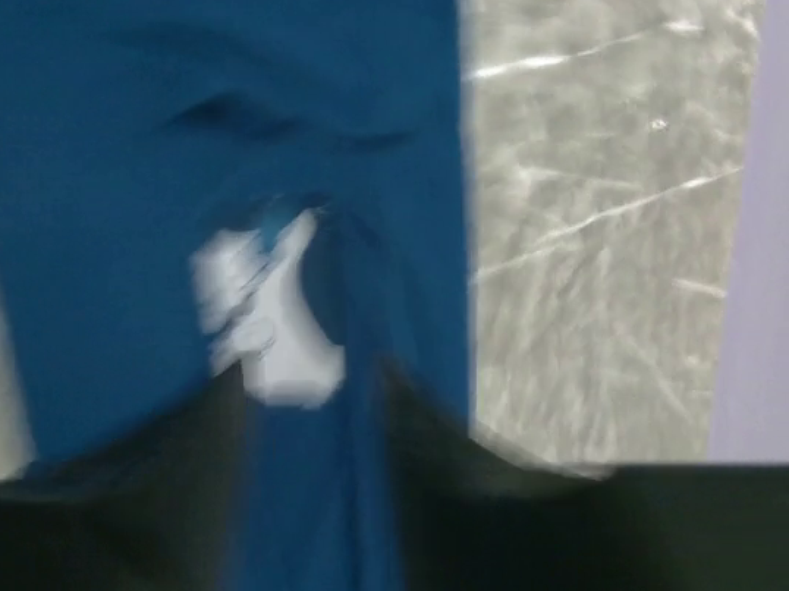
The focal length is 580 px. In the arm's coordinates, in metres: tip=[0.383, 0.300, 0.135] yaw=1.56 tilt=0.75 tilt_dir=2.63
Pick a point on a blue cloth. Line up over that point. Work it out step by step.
Blue cloth: at (154, 91)
Spot straight below the gripper: (207, 274)
Error right in the image ≈ -0.019 m
Error up in the image ≈ 0.078 m
Image right, in the arm's axes = (cos(yaw), sin(yaw)) = (cos(1.56), sin(1.56)) = (0.011, 1.000)
Image up, in the arm's axes = (-sin(yaw), cos(yaw)) = (-1.000, 0.011)
Move = error right × image right + error up × image up = -0.019 × (0.011, 1.000) + 0.078 × (-1.000, 0.011) = (-0.078, -0.018) m
New position = tip + move = (0.383, 0.300) + (-0.078, -0.018) = (0.305, 0.282) m
Length of the move = √((-0.078)² + (-0.018)²) = 0.080 m
Lined up to begin with (within 0.02 m)? 0.080 ≥ 0.02, so no
